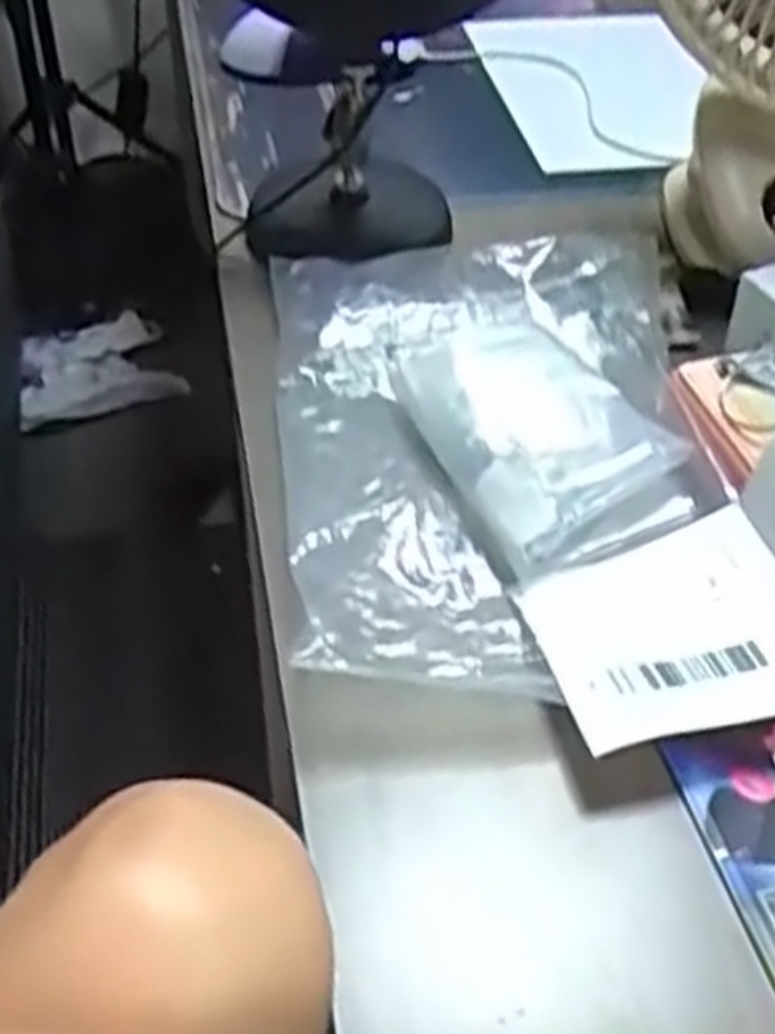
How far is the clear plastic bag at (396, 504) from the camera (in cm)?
52.7
